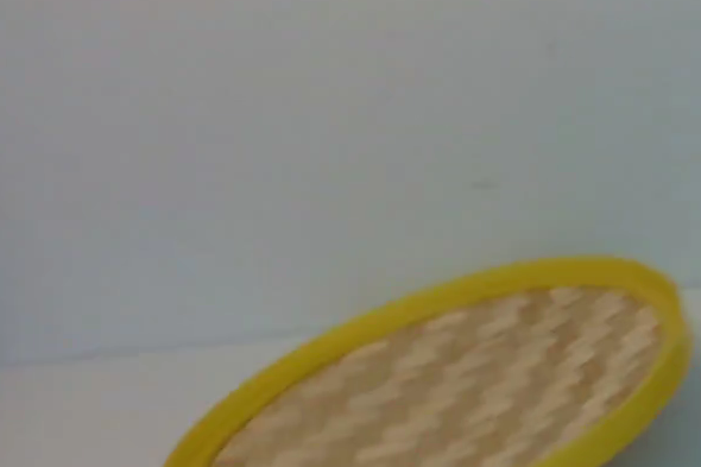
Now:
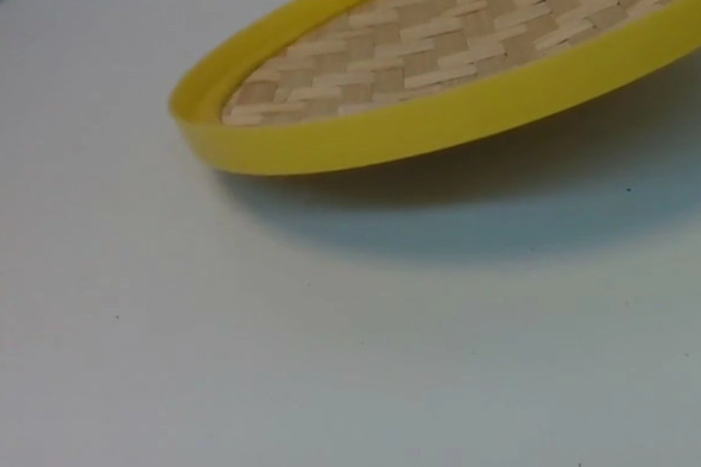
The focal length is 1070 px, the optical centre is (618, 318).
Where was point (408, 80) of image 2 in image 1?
[358, 456]
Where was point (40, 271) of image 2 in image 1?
out of view
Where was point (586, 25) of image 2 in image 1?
[509, 405]
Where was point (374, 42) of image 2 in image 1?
[326, 414]
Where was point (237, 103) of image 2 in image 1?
out of view
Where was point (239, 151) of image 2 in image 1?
out of view
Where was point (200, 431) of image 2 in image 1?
out of view
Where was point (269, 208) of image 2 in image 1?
out of view
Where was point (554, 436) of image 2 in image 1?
out of view
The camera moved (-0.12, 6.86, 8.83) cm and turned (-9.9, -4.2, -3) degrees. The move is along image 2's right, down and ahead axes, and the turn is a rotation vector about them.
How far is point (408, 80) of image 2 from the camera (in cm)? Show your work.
Same point in image 1: (358, 456)
Lens distortion: small
With the camera's turn undone = (358, 456) rotated by (9.9, 4.2, 3) degrees = (439, 258)
Shift in y = 258 − 80 = 178 px
Pixels from centre = 258 − 318 = -60 px
Depth = (focal length × move down − pixels from centre × move ahead) / shift = (1070 × 6.86 − (-60) × 8.83) / 178 = (7340.2 − (-529.8)) / 178 = 7870 / 178 = 44.2 cm
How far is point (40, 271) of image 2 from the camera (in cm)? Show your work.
Same point in image 1: out of view, so can't triangulate
Depth by eye ≈ 38.7 cm
